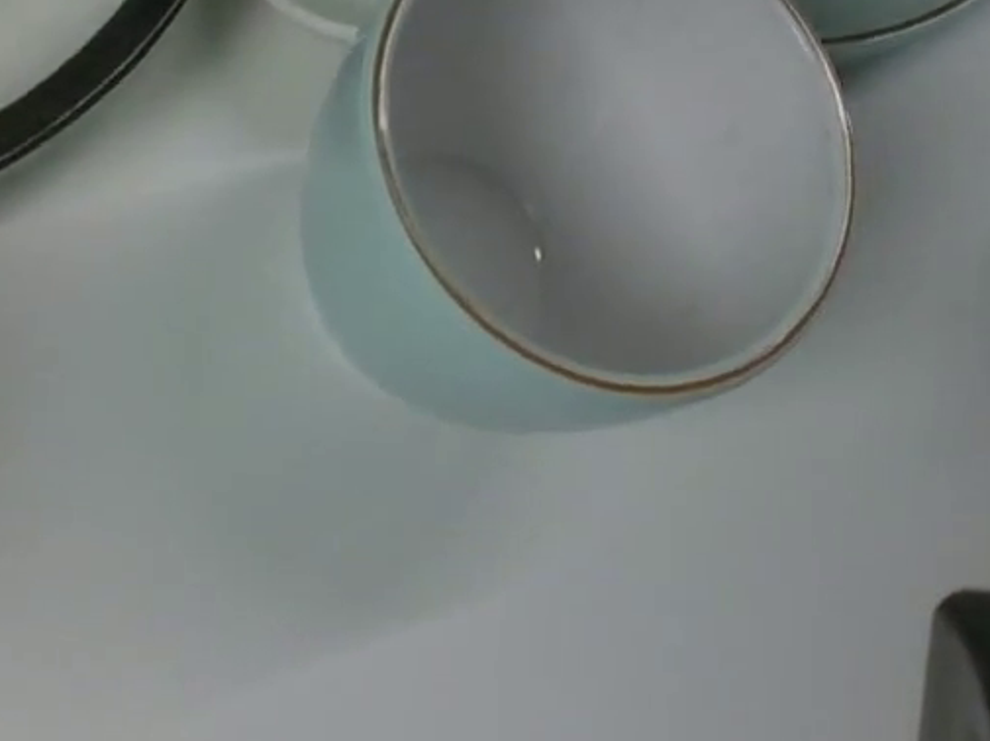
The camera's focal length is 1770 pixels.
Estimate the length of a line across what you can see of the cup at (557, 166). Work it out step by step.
Actual span ≈ 7.3 cm
Edge pixels: (346, 61), (821, 298)
Span in pixels = √((821 - 346)² + (298 - 61)²) = 531 px
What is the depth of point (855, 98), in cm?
35.4
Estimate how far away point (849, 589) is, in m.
0.320
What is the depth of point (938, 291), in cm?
34.7
